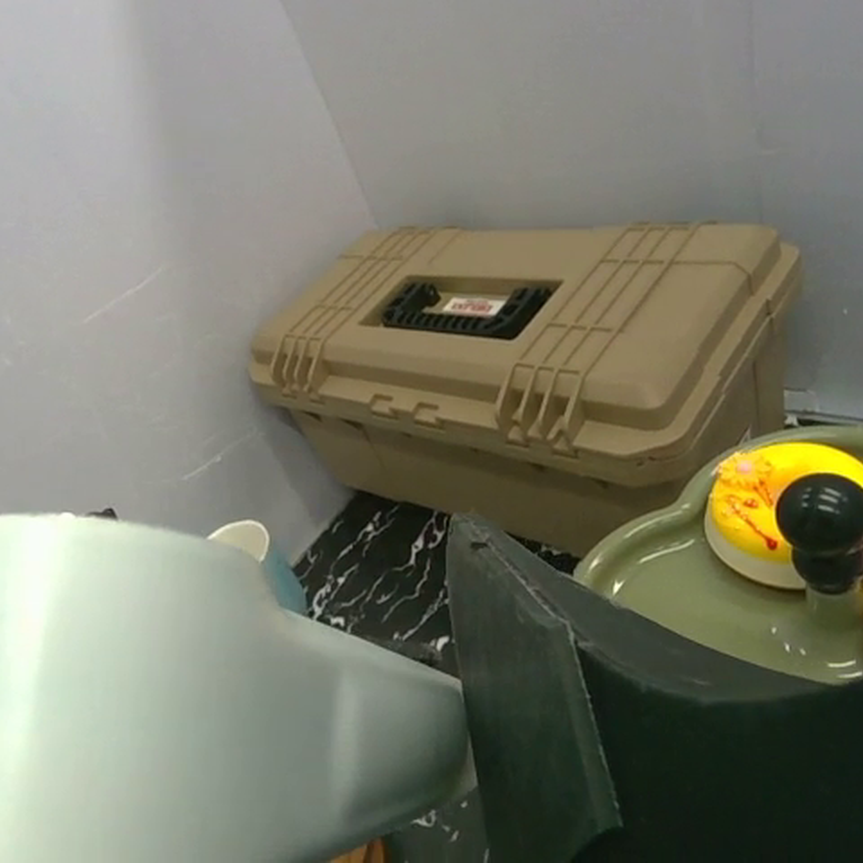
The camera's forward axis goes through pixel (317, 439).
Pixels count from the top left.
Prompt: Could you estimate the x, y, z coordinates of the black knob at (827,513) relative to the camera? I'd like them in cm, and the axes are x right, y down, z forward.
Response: (16.9, 2.4, 25.6)

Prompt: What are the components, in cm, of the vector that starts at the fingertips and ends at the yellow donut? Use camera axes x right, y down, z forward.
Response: (19.5, -0.4, 18.0)

